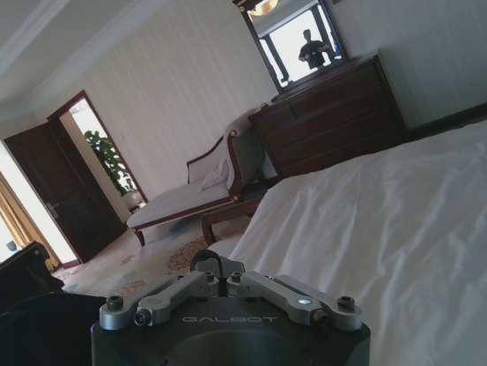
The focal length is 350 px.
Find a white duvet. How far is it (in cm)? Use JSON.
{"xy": [384, 228], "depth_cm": 95.2}
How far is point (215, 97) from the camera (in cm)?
364.7
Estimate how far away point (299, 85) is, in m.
3.121
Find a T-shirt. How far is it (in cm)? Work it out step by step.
Pixel: (312, 48)
Opposite edges: (310, 68), (313, 41)
Apparent size = √((313 - 310)² + (68 - 41)²) = 27 px
Physical size ≈ 22.9 cm
Distance from the camera = focal length × physical size / apparent size = 350 × 22.9 / 27 = 296.9 cm
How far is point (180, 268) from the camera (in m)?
2.925
